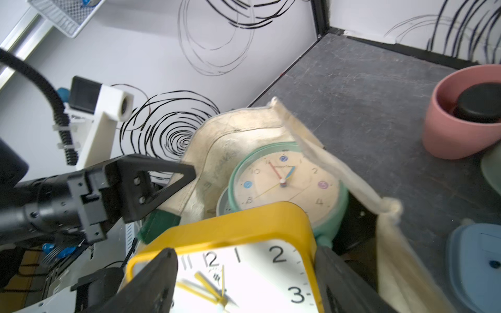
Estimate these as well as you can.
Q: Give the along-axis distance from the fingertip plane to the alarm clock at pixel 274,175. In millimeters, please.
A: About 102 millimeters.
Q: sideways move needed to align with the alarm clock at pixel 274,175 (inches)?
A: Right by 1.2 inches.
